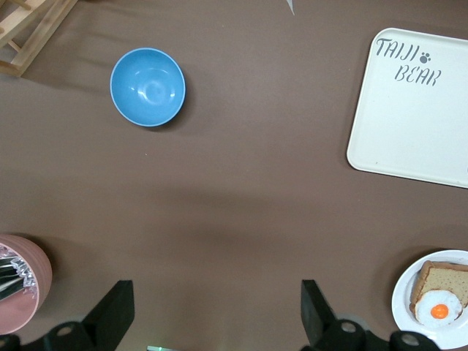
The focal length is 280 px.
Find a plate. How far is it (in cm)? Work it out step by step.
Pixel: (410, 131)
Endpoints: (406, 178), (429, 34)
Size in the image = sqrt((429 - 406)**2 + (178 - 34)**2) = 146 px
Physical size ~ 26.8 cm
Depth = focal length * physical size / size in the image = 280 * 26.8 / 146 = 51.4 cm
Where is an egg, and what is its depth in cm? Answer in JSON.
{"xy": [439, 307], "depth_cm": 56.6}
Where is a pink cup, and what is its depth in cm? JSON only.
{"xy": [18, 307], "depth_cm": 58.1}
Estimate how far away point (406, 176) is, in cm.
56.2
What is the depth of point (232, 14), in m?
0.524
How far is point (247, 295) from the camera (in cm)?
61.5
